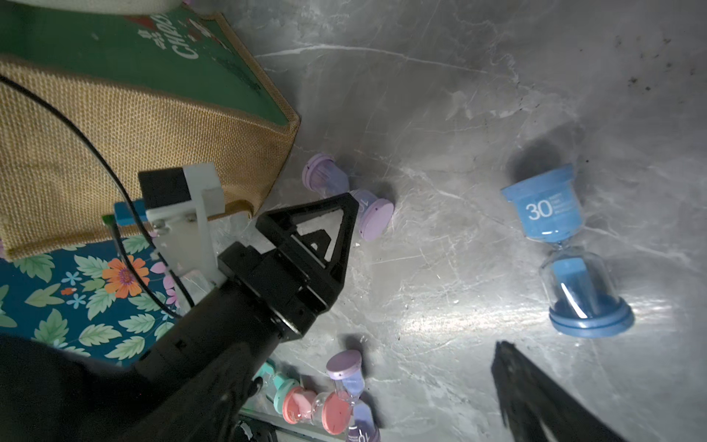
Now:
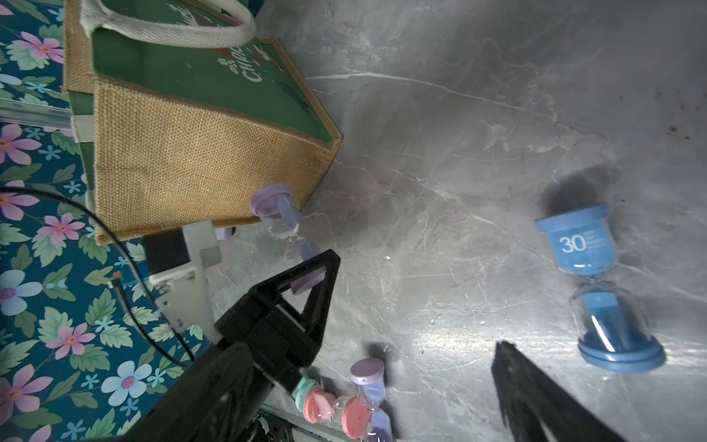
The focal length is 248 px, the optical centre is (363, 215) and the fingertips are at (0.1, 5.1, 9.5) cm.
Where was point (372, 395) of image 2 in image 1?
[351, 388]
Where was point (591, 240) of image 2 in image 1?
[557, 204]
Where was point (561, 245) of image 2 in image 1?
[528, 213]
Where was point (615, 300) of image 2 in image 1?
[583, 265]
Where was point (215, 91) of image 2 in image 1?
[135, 68]
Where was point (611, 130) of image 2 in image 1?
[573, 87]
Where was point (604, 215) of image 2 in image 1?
[569, 177]
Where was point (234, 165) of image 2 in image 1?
[172, 156]
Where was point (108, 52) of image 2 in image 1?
out of view
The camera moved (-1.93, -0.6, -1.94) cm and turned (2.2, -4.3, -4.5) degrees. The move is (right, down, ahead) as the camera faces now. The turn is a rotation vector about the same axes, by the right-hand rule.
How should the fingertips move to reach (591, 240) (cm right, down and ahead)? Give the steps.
Same point in image 1: (557, 204)
Lens distortion: small, but non-square pixels can throw off triangulation
Estimated depth ≈ 16.5 cm
Right of the camera = (x - centre x) × depth / focal length = (591 - 363) × 16.5 / 248 = 15.2 cm
Down from the camera = (y - centre y) × depth / focal length = (240 - 215) × 16.5 / 248 = 1.7 cm
Offset = (right, down, depth) - fingertips = (15.2, 1.7, 16.5) - (0.1, 5.1, 9.5) = (15.1, -3.4, 7.0) cm
Between the fingers? no
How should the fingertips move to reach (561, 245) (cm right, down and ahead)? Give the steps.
Same point in image 1: (528, 213)
Lens distortion: small
Corrected for the turn = (528, 213) rotated by (-2.2, 4.3, 4.5) degrees = (556, 237)
Disparity in y = 237 - 245 = -8 px, too small to triangulate
Estimated depth ≈ 17.6 cm
Right of the camera = (x - centre x) × depth / focal length = (561 - 363) × 17.6 / 248 = 14.1 cm
Down from the camera = (y - centre y) × depth / focal length = (245 - 215) × 17.6 / 248 = 2.1 cm
Offset = (right, down, depth) - fingertips = (14.1, 2.1, 17.6) - (0.1, 5.1, 9.5) = (14.0, -3.0, 8.1) cm
Between the fingers? no
